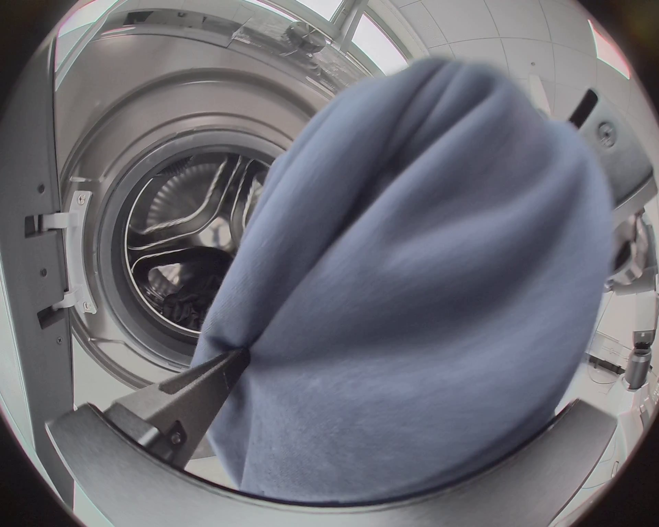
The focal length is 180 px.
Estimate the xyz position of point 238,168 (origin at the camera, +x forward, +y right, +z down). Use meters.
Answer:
(0.395, -0.232, -0.241)

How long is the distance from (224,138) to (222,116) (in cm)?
2.8

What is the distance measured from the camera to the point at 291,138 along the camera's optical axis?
0.639ft

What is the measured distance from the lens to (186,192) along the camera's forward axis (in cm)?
33.7

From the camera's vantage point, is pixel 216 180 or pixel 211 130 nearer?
pixel 211 130

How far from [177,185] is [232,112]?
0.306m

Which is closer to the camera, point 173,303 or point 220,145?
point 220,145

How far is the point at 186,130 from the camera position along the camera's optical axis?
12.1cm

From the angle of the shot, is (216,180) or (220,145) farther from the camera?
(216,180)

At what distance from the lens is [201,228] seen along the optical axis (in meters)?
0.374

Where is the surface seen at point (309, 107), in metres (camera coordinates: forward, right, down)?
(0.186, -0.025, -0.201)

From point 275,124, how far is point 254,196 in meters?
0.297

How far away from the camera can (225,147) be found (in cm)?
15.8

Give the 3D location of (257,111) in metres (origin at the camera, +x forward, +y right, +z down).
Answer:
(0.159, -0.081, -0.174)

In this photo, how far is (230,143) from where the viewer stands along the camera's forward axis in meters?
0.153

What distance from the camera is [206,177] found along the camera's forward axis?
356 millimetres

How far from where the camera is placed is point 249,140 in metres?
0.162

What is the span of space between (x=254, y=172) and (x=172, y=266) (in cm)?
32.2

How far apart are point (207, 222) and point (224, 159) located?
0.544 feet

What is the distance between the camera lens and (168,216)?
12.73 inches

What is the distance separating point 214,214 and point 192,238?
0.260ft

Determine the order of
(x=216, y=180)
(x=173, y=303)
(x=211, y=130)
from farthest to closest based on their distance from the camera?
(x=216, y=180), (x=173, y=303), (x=211, y=130)

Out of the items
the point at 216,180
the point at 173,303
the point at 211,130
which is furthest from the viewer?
the point at 216,180
